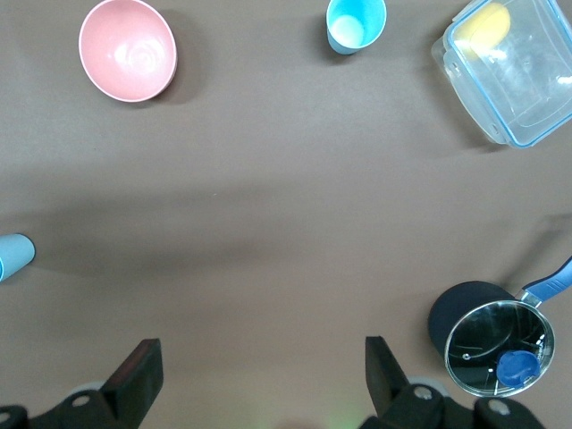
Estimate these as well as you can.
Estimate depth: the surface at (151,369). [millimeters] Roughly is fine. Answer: Approx. 138 mm.
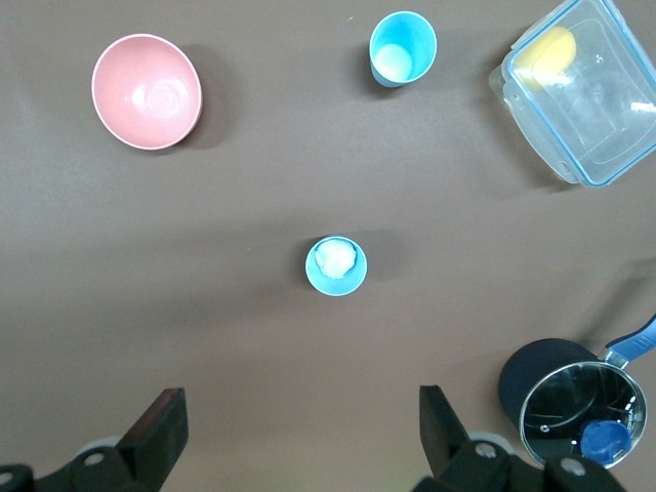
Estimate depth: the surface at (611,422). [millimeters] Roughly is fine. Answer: Approx. 501 mm.
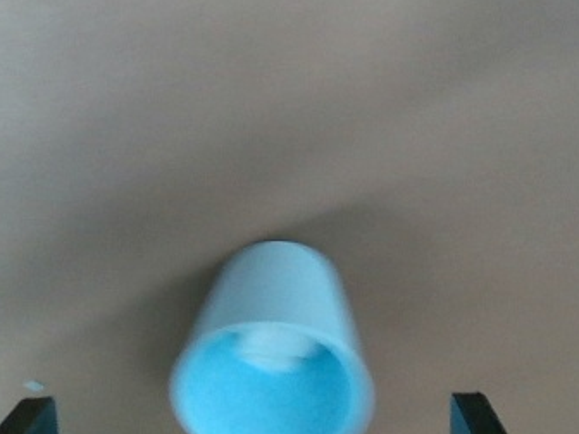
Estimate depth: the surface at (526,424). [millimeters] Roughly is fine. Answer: Approx. 388 mm.
